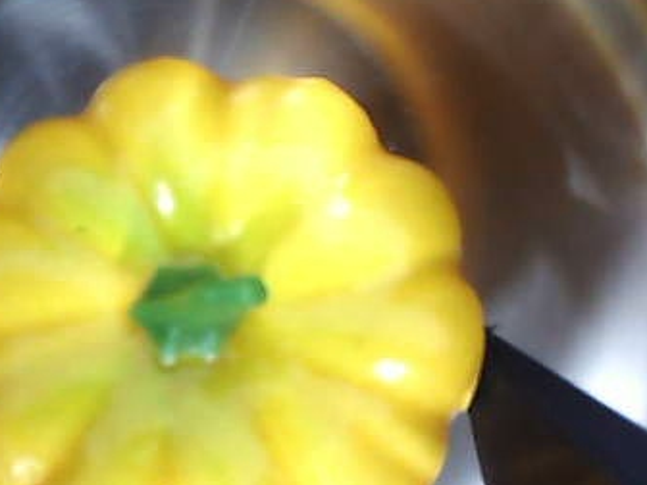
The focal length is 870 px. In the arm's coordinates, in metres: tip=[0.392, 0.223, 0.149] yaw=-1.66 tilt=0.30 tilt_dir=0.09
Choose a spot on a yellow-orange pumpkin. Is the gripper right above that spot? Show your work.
Yellow-orange pumpkin: pixel (199, 331)
Where the gripper would land: (211, 363)
Error right in the picture ≈ -0.001 m
Error up in the picture ≈ 0.012 m
Picture right, in the arm's axes = (cos(yaw), sin(yaw)) = (cos(-1.66), sin(-1.66)) = (-0.089, -0.996)
Picture up, in the arm's axes = (-sin(yaw), cos(yaw)) = (0.996, -0.089)
Move = error right × picture right + error up × picture up = -0.001 × (-0.089, -0.996) + 0.012 × (0.996, -0.089) = (0.012, 0.000) m
New position = tip + move = (0.392, 0.223) + (0.012, 0.000) = (0.404, 0.223) m
Distance to move = √(0.012² + 0.000²) = 0.012 m
Lined up (within 0.02 m)? 0.012 < 0.02, so yes
